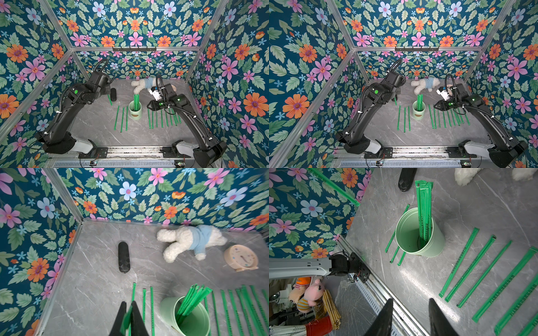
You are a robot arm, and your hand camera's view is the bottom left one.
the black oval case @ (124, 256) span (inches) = 6.6
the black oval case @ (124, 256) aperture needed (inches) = 2.3
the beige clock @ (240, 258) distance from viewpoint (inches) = 18.7
